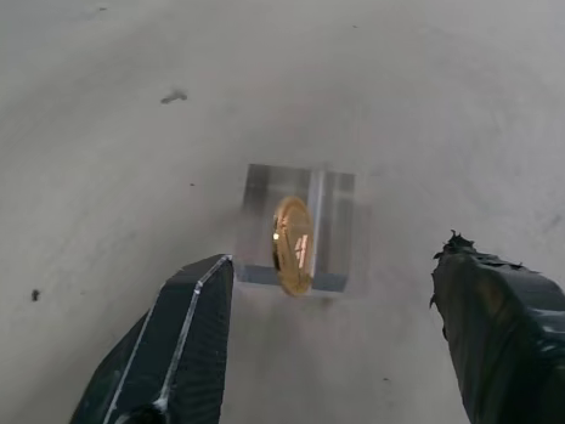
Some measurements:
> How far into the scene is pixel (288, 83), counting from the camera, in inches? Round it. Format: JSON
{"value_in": 6}
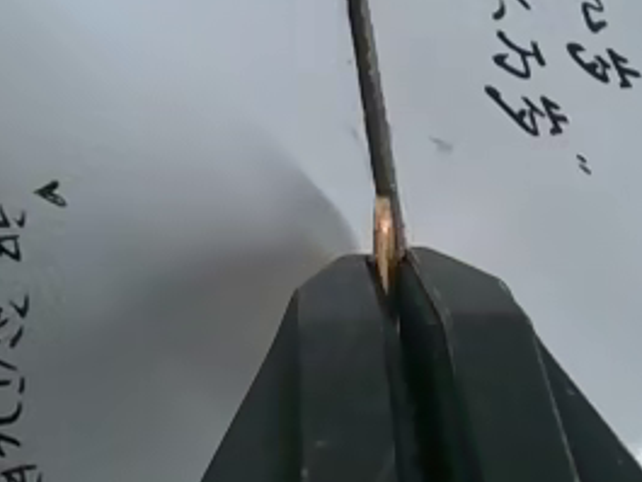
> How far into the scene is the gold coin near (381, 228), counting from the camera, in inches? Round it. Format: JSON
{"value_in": 5}
